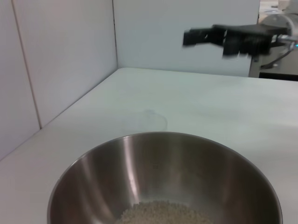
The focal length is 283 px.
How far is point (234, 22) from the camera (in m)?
0.747
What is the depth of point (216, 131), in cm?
55.5
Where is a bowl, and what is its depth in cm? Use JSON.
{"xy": [162, 163], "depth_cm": 40.1}
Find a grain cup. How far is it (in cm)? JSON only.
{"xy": [149, 119], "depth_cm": 60.6}
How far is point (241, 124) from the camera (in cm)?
57.7
